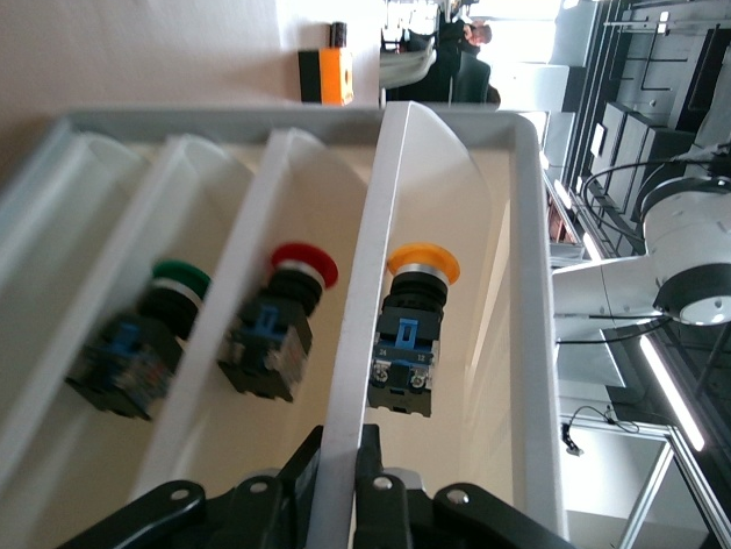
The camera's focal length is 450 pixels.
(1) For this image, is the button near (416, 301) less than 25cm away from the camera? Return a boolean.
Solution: True
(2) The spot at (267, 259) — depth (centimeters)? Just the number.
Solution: 23.0
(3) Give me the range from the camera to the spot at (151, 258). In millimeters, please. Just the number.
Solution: 243
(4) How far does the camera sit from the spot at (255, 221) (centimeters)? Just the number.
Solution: 21.5
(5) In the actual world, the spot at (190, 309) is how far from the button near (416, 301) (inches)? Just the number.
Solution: 4.8
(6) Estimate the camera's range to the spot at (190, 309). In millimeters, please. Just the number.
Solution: 233
